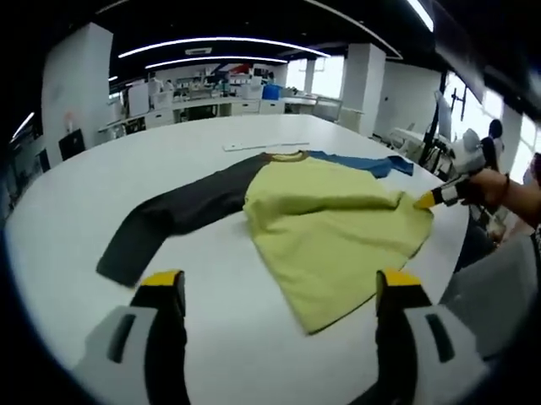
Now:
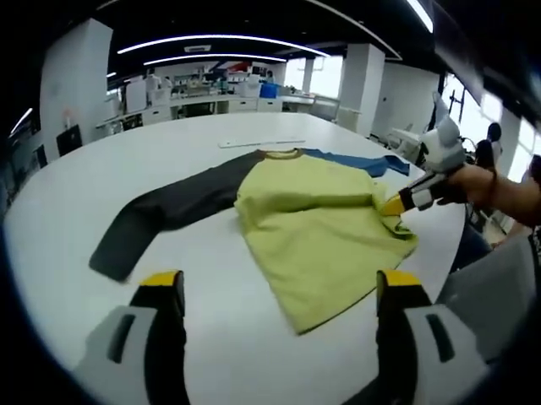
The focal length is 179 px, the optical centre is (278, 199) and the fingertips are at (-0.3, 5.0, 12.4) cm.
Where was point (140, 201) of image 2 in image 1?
[147, 205]
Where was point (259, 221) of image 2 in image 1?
[268, 224]
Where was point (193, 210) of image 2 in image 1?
[202, 214]
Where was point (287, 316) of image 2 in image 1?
[296, 317]
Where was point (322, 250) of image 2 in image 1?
[330, 251]
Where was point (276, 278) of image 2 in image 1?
[286, 280]
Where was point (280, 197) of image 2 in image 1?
[287, 200]
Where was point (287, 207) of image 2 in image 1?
[296, 210]
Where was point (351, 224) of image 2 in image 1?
[358, 226]
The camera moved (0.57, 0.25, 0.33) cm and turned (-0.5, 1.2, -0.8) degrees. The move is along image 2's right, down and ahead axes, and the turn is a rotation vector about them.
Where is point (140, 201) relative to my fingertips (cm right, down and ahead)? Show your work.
Same point in image 1: (147, 205)
Lens distortion: too large to triangulate
Depth by eye: about 24.4 cm
Right of the camera: about -24.0 cm
Down from the camera: about 0.4 cm
Offset = (right, down, depth) - fingertips = (-24.0, 0.4, 24.4) - (-0.3, 5.0, 12.4) = (-23.7, -4.6, 12.0) cm
Between the fingers? no
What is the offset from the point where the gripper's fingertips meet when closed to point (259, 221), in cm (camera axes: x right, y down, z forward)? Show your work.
Same point in image 1: (268, 224)
Lens distortion: small
Without the rotation = (268, 224) rotated by (0.5, -1.2, 0.8) degrees = (264, 222)
Disparity in x = 264 - 259 = 5 px, too small to triangulate
Depth by eye: about 25.0 cm
Right of the camera = (x - centre x) * depth / focal length = (259 - 278) * 25.0 / 179 = -2.7 cm
Down from the camera = (y - centre y) * depth / focal length = (221 - 199) * 25.0 / 179 = 3.1 cm
Offset = (right, down, depth) - fingertips = (-2.7, 3.1, 25.0) - (-0.3, 5.0, 12.4) = (-2.4, -1.9, 12.6) cm
Between the fingers? no
